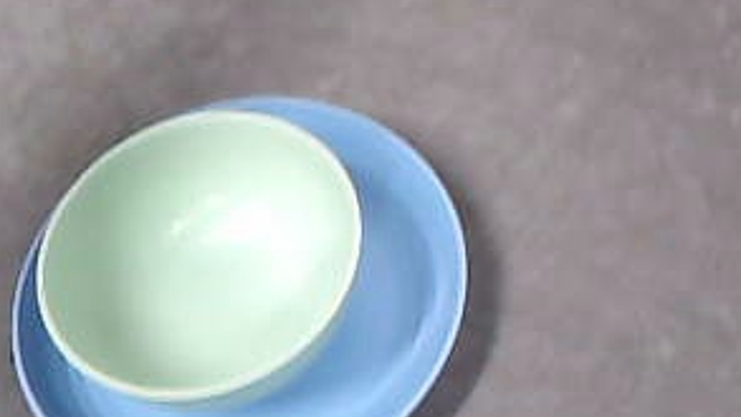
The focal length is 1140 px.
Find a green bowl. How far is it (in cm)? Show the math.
Position in the image: (198, 261)
Edge pixels: (39, 256), (357, 256)
Apparent size = 357 - 39 = 318 px
Physical size ≈ 13.3 cm
Distance = focal length × physical size / apparent size = 1140 × 13.3 / 318 = 47.7 cm
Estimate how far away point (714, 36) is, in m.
0.519
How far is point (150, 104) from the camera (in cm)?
58.6
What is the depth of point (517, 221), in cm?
49.8
